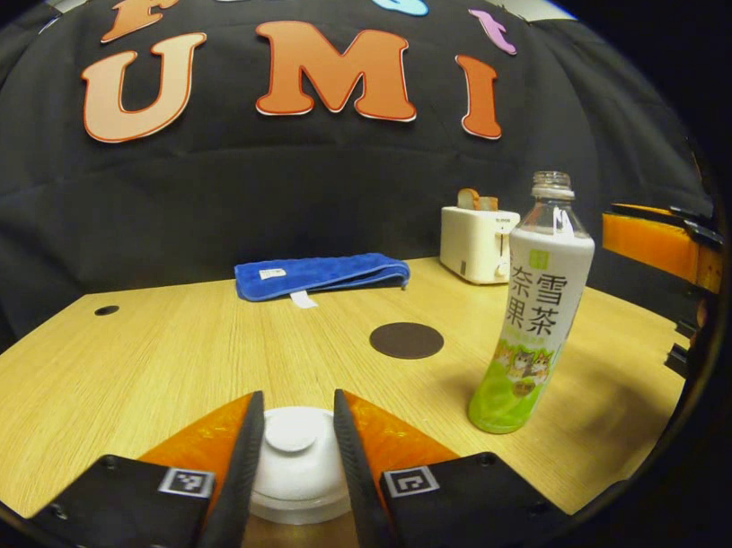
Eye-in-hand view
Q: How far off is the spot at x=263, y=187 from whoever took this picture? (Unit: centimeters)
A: Estimated at 53.6 centimeters.
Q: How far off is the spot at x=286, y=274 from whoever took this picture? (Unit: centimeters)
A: Estimated at 56.6 centimeters.
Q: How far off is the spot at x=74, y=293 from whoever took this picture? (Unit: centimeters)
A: Estimated at 41.5 centimeters.
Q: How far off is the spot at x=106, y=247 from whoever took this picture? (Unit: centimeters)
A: Estimated at 43.0 centimeters.
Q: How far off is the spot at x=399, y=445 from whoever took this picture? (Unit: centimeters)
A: Estimated at 9.2 centimeters.
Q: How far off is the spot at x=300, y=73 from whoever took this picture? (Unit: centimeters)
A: Estimated at 45.7 centimeters.
